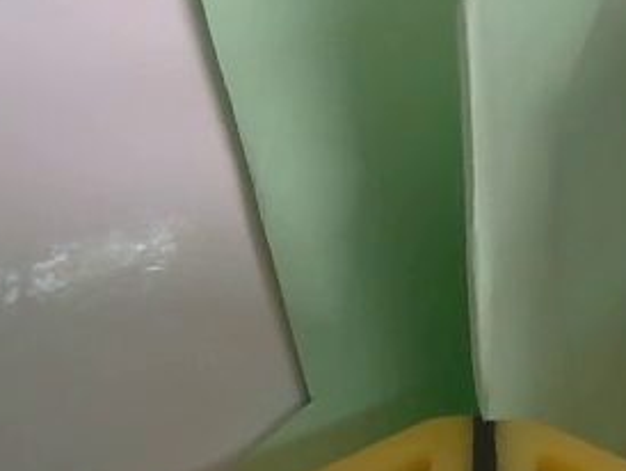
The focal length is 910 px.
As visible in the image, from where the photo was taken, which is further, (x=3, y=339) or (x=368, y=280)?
(x=368, y=280)

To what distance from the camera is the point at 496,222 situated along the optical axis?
0.324ft

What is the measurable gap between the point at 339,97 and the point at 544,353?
0.130 feet

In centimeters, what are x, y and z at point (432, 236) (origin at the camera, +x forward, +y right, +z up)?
(10.8, 1.4, 0.0)

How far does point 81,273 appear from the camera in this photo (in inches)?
3.34

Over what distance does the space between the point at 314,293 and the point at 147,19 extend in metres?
0.033

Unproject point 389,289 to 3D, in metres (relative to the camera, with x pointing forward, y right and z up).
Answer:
(0.104, 0.009, -0.006)

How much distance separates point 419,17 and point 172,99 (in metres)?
0.034

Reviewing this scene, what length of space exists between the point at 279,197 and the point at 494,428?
0.106ft

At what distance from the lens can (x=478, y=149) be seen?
9.5 centimetres

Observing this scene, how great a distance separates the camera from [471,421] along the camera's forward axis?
0.299 feet

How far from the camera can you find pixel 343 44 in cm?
10.4

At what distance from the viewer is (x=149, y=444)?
3.43 inches

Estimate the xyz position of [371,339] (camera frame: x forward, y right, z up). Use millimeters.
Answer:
(103, 7, -11)

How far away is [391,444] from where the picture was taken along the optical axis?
0.087 metres

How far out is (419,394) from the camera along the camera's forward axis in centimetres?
10.3

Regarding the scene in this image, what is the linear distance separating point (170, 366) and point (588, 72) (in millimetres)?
74

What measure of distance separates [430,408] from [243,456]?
0.024 metres

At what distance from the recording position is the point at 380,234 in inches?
4.11
